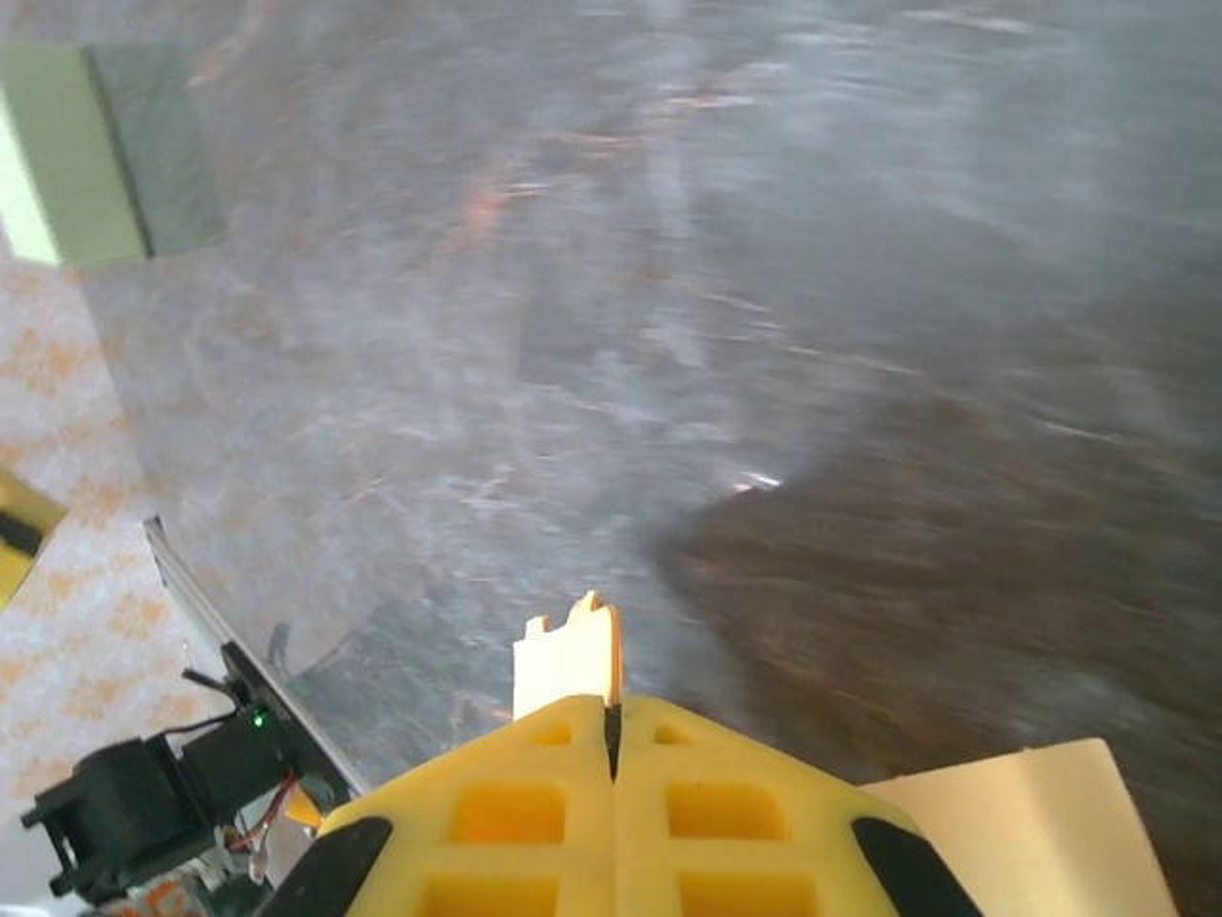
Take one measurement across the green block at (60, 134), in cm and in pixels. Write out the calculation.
Actual size ≈ 10.2 cm
Edges: (50, 47), (77, 265)
Apparent size = √((77 - 50)² + (265 - 47)²) = 220 px
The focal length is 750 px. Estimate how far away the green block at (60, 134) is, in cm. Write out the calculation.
Depth = focal length · actual size / apparent size = 750 · 10.2 / 220 = 34.8 cm
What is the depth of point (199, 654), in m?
0.757
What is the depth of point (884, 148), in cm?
11.0
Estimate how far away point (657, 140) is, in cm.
13.9
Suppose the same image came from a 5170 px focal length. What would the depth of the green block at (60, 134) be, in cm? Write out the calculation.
Depth = focal length · actual size / apparent size = 5170 · 10.2 / 220 = 239.7 cm
